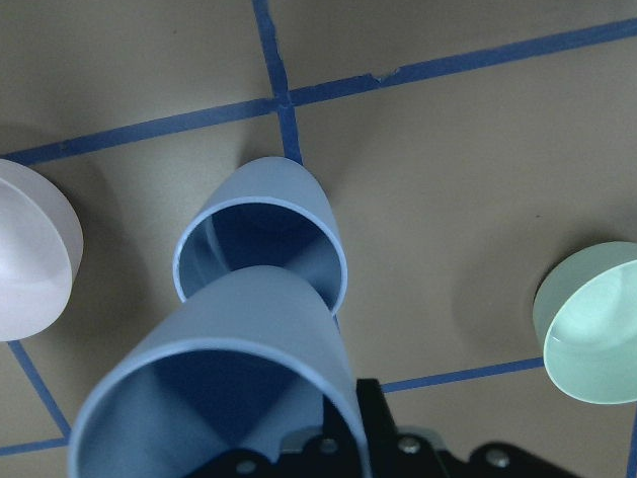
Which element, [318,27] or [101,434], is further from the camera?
[318,27]

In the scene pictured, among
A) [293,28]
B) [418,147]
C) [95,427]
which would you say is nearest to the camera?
[95,427]

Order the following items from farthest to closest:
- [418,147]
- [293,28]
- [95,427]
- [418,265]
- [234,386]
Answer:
[418,265] → [418,147] → [293,28] → [234,386] → [95,427]

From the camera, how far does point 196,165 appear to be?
295 millimetres

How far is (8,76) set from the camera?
10.63 inches

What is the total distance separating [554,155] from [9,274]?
371 millimetres

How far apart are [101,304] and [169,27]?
196 mm

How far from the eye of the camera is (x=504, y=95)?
0.28 m

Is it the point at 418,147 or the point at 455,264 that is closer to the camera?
the point at 418,147

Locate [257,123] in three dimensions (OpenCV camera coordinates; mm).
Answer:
(-37, -70, 285)

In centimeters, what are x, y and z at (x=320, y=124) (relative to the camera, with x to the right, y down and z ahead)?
(0.1, -7.0, 28.6)

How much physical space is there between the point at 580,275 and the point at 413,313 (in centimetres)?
11.3

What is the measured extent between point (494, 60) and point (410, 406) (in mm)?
270

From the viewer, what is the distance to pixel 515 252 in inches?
12.89

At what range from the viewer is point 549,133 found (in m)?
0.29

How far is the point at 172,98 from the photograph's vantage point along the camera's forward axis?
0.28 m

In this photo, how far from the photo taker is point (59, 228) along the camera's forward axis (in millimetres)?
266

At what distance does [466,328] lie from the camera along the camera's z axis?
35.5cm

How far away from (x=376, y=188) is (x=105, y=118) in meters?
0.17

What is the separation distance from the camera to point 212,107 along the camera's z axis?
280 mm

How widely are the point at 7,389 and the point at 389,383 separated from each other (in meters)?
0.30

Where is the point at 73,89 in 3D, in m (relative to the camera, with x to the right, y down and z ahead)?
(-0.143, -0.087, 0.274)

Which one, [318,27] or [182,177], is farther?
[182,177]
